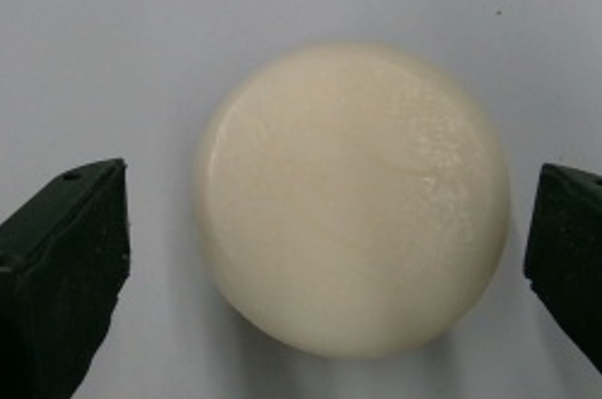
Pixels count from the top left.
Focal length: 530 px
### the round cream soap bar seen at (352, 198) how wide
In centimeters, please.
5.9

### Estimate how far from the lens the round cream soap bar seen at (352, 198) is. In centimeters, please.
9.8

